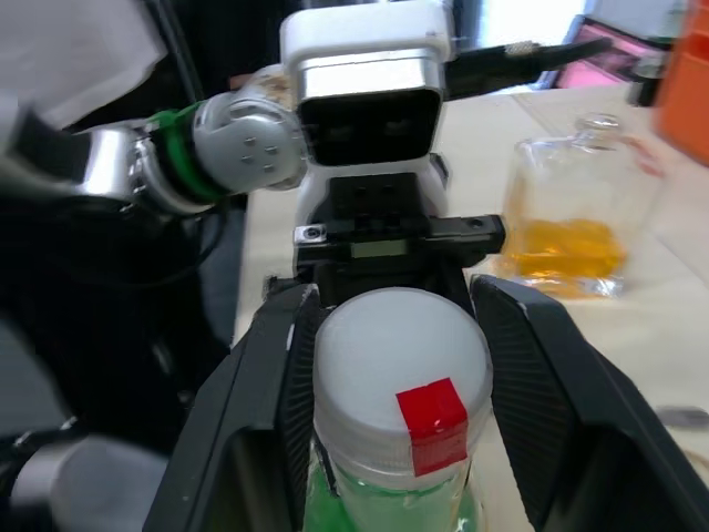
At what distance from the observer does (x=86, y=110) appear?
1.661 ft

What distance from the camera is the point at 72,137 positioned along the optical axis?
269 mm

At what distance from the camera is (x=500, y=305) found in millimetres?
88

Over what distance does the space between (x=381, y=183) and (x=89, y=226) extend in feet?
0.72

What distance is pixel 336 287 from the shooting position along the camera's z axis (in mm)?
155

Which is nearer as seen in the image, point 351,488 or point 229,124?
point 351,488

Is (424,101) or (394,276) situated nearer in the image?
(424,101)

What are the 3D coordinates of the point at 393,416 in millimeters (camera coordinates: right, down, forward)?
(7, 27, 77)

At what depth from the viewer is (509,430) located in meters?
0.08

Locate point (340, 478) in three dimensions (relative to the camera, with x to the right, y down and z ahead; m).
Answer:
(-0.003, 0.049, 0.098)

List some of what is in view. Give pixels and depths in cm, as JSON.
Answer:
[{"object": "cap", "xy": [401, 365], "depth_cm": 8.2}]

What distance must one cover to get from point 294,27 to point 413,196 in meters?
0.07

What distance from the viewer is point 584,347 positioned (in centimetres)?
6.8

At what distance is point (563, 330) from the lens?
0.07m

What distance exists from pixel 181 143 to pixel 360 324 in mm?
199

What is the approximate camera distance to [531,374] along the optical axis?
72 mm

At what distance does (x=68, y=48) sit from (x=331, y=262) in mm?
495

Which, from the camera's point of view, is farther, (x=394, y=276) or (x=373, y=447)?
(x=394, y=276)
